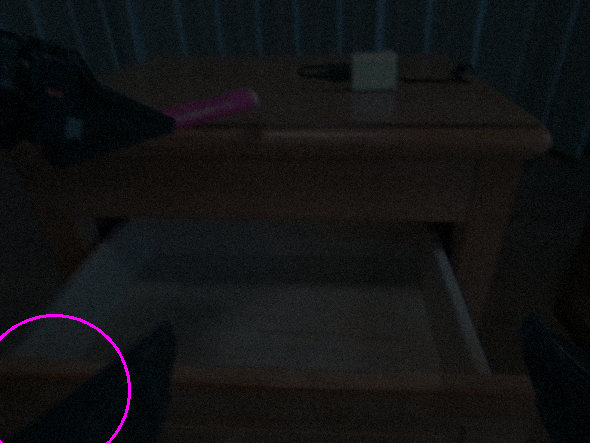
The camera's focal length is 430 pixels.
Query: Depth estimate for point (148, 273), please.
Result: 514 mm
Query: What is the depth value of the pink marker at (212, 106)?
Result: 303 mm
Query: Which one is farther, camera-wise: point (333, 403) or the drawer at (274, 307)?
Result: the drawer at (274, 307)
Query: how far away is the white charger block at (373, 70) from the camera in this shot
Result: 443 mm
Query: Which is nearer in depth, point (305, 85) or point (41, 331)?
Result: point (41, 331)
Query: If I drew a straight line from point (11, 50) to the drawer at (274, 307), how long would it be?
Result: 327 mm
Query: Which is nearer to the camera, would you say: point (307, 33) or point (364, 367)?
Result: point (364, 367)
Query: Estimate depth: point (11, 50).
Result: 200 mm
